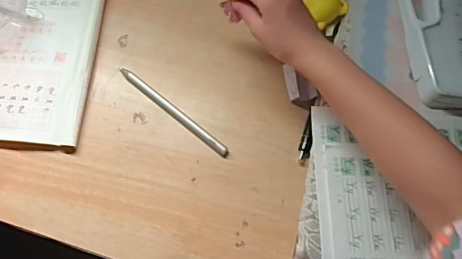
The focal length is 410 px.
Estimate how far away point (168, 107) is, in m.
0.445
